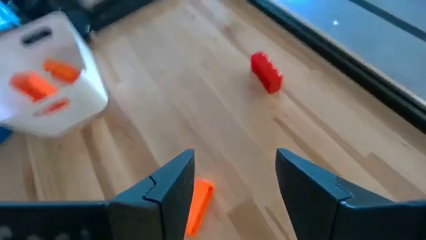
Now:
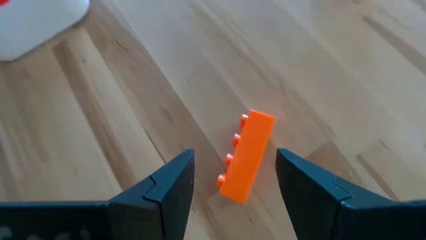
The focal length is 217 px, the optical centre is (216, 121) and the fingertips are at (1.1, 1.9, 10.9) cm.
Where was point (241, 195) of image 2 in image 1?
[193, 230]
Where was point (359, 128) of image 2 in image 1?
[268, 189]
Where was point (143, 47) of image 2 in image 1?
[140, 133]
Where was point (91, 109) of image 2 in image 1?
[102, 175]
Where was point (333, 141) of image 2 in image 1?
[251, 197]
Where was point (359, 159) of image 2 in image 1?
[266, 209]
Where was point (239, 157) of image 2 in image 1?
[191, 209]
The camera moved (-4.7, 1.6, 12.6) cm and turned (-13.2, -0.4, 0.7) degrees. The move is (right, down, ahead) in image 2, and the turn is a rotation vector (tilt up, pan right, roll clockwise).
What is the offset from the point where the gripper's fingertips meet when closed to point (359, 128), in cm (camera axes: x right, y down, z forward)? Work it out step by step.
Same point in image 1: (268, 189)
Lens distortion: small
With the camera's turn undone = (268, 189) rotated by (13.2, 0.4, -0.7) degrees = (268, 136)
Disparity in x = 268 - 359 = -91 px
Pixels from centre = 268 - 216 = 52 px
Depth = (focal length × move right - pixels from centre × move ahead) / disparity = (217 × (-4.7) - 52 × 12.6) / (-91) = (-1019.9 - 655.2) / (-91) = -1675.1 / (-91) = 18.4 cm
Right of the camera = (x - centre x) × depth / focal length = (359 - 216) × 18.4 / 217 = 12.1 cm
Down from the camera = (y - centre y) × depth / focal length = (128 - 121) × 18.4 / 217 = 0.6 cm
From the fingertips = (right, down, depth) - fingertips = (12.1, 0.6, 18.4) - (1.1, 1.9, 10.9) = (11.0, -1.3, 7.5) cm
Between the fingers? no
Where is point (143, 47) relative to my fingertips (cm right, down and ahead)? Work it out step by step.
Same point in image 1: (140, 133)
Lens distortion: small
With the camera's turn undone = (140, 133) rotated by (13.2, 0.4, -0.7) degrees = (141, 84)
Disparity in y = 84 - 47 = 37 px
Pixels from centre = 84 - 121 = -37 px
Depth = (focal length × move down - pixels from centre × move ahead) / disparity = (217 × 1.6 - (-37) × 12.6) / 37 = (347.2 - (-466.2)) / 37 = 813.4 / 37 = 22.0 cm
Right of the camera = (x - centre x) × depth / focal length = (143 - 216) × 22.0 / 217 = -7.4 cm
Down from the camera = (y - centre y) × depth / focal length = (47 - 121) × 22.0 / 217 = -7.5 cm
From the fingertips = (right, down, depth) - fingertips = (-7.4, -7.5, 22.0) - (1.1, 1.9, 10.9) = (-8.5, -9.4, 11.1) cm
Between the fingers? no
